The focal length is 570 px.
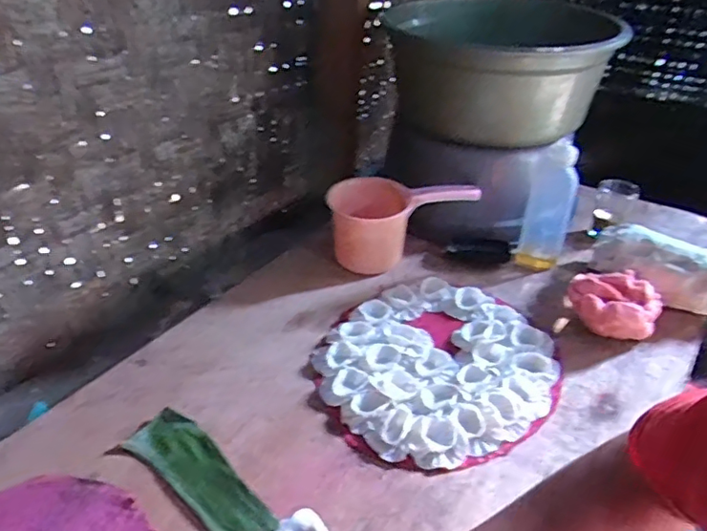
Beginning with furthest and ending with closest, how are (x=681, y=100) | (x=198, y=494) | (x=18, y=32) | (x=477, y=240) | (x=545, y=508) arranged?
(x=681, y=100), (x=477, y=240), (x=18, y=32), (x=198, y=494), (x=545, y=508)

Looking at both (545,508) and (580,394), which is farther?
(580,394)

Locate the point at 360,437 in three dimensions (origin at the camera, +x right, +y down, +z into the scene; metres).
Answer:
(0.009, 0.205, 0.681)

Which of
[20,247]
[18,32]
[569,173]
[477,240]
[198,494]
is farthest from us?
[477,240]

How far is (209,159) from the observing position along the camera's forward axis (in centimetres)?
103.2

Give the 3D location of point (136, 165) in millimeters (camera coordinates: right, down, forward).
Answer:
(-343, -158, 903)

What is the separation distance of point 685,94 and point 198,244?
180.7 centimetres

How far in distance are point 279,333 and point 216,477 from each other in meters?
0.260

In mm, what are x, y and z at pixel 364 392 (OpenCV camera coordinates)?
(14, 160, 725)

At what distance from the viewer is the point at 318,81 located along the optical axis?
118.5cm

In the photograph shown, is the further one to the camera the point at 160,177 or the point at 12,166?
the point at 160,177

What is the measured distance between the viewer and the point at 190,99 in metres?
0.960

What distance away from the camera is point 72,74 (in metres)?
0.766

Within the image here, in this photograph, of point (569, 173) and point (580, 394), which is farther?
point (569, 173)

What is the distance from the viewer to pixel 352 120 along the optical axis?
4.385 feet

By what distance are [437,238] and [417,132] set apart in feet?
0.671

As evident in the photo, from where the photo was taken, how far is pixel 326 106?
123.8cm

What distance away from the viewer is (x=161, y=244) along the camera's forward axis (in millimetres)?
1005

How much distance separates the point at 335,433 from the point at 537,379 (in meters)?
0.280

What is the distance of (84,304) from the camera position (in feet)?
2.971

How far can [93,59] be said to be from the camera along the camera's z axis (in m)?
0.779

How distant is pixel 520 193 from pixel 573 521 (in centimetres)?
67.3

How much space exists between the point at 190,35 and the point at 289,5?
8.65 inches
